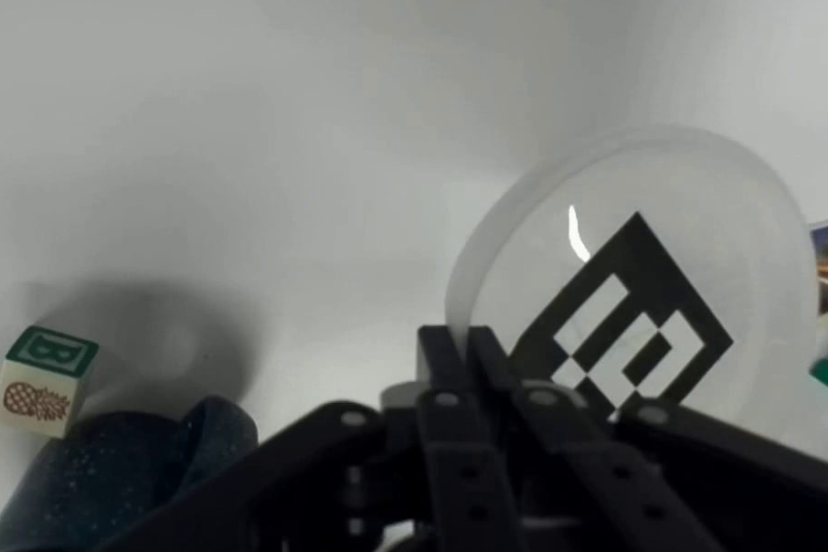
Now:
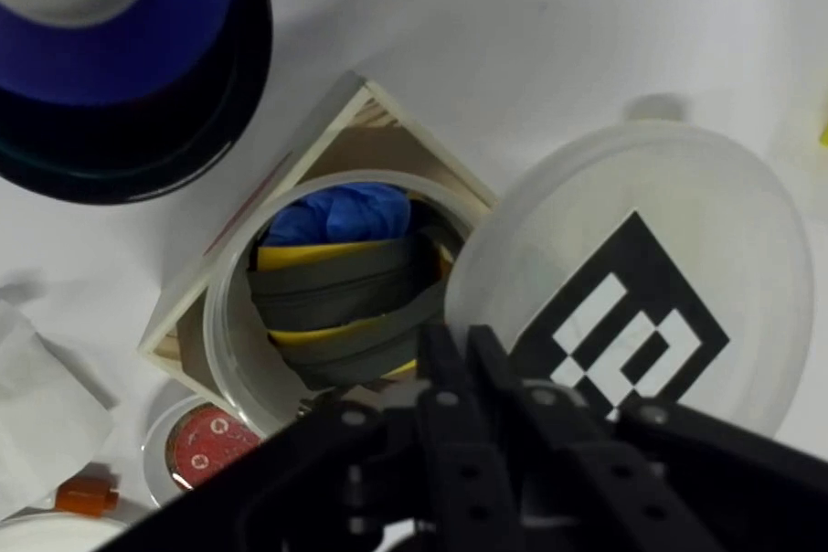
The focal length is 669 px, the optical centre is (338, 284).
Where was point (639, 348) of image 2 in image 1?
moved
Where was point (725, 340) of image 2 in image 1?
moved
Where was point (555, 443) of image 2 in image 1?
on the gripper
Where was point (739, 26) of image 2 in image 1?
hidden
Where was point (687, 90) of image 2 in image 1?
hidden
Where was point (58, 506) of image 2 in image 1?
out of view
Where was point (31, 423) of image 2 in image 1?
out of view
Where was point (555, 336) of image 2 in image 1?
moved
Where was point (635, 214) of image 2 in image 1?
moved
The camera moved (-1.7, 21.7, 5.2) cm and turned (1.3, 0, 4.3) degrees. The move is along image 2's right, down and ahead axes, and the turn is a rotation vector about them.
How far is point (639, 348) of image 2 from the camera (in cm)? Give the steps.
Same point in image 1: it moved, so can't triangulate
Estimated depth ≈ 19.2 cm
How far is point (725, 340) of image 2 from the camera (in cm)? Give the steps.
Same point in image 1: it moved, so can't triangulate
Estimated depth ≈ 19.7 cm
